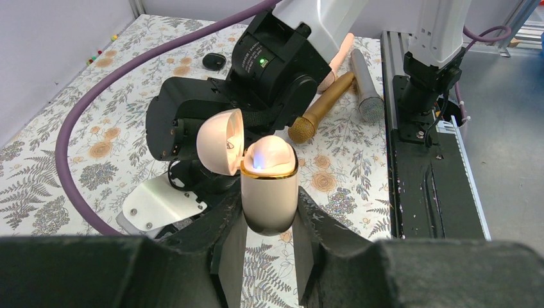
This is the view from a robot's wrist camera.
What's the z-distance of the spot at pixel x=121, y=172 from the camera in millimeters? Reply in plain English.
By my estimate, the spot at pixel x=121, y=172 is 477mm from the camera.
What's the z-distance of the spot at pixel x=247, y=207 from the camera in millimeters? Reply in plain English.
By my estimate, the spot at pixel x=247, y=207 is 104mm from the camera.
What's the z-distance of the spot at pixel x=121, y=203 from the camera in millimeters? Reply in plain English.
By my estimate, the spot at pixel x=121, y=203 is 442mm from the camera.
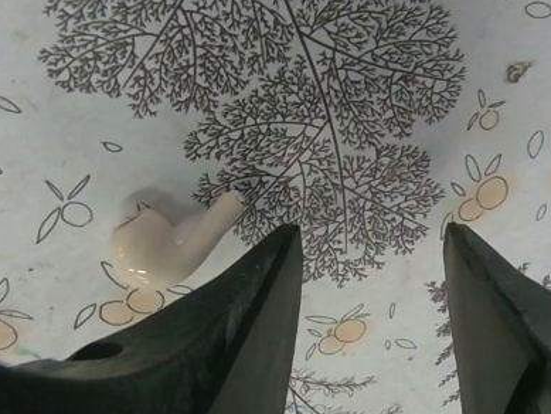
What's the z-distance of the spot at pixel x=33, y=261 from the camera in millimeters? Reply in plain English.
By my estimate, the spot at pixel x=33, y=261 is 152mm from the camera.
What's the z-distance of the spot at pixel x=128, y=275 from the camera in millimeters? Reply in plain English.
By my estimate, the spot at pixel x=128, y=275 is 157mm from the camera.
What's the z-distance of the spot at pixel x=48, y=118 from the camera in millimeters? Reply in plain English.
By my estimate, the spot at pixel x=48, y=118 is 131mm from the camera.
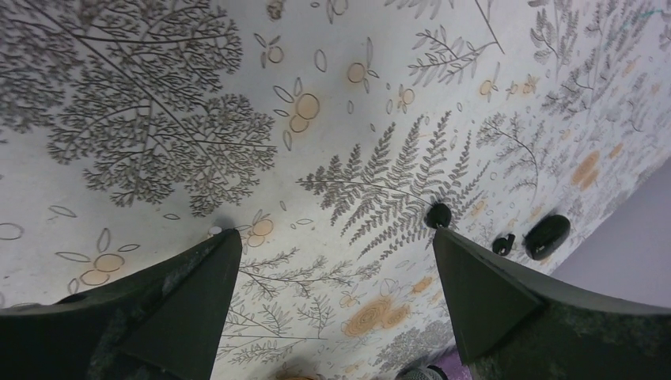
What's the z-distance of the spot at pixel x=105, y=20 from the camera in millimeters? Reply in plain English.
By my estimate, the spot at pixel x=105, y=20 is 88mm from the camera.
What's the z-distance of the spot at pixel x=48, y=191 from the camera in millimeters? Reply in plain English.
By my estimate, the spot at pixel x=48, y=191 is 104mm from the camera.
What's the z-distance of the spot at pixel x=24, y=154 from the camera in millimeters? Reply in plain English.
By my estimate, the spot at pixel x=24, y=154 is 96mm from the camera.
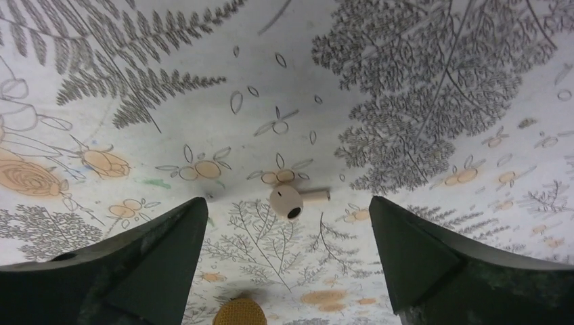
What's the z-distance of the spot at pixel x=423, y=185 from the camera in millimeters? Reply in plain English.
By my estimate, the spot at pixel x=423, y=185 is 158mm from the camera.
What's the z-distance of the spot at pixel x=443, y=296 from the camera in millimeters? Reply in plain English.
By my estimate, the spot at pixel x=443, y=296 is 77mm from the camera.
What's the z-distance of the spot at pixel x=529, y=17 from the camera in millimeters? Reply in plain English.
By my estimate, the spot at pixel x=529, y=17 is 92mm from the camera.
